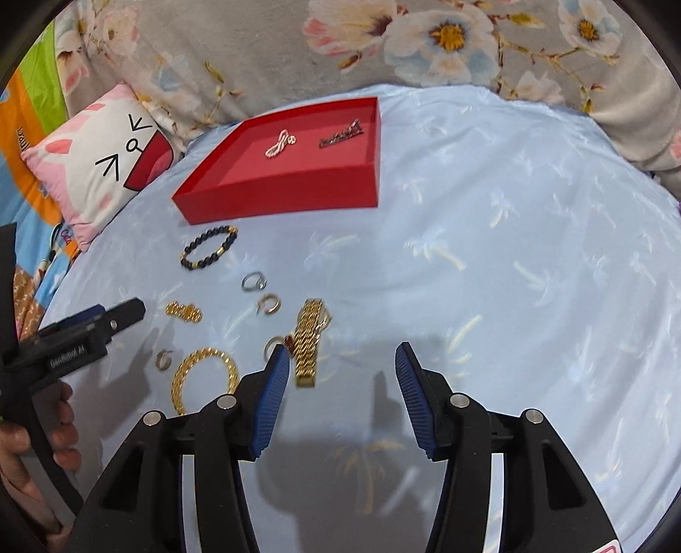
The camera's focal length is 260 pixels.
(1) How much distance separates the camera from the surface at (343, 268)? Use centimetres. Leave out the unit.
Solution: 20.8
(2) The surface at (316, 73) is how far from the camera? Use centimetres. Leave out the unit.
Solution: 40.4
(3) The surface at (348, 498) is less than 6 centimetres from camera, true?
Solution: No
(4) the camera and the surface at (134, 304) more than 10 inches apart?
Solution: No
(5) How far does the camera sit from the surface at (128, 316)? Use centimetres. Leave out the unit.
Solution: 14.7
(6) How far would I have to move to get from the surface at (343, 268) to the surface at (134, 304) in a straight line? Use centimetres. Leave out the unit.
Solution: 17.0
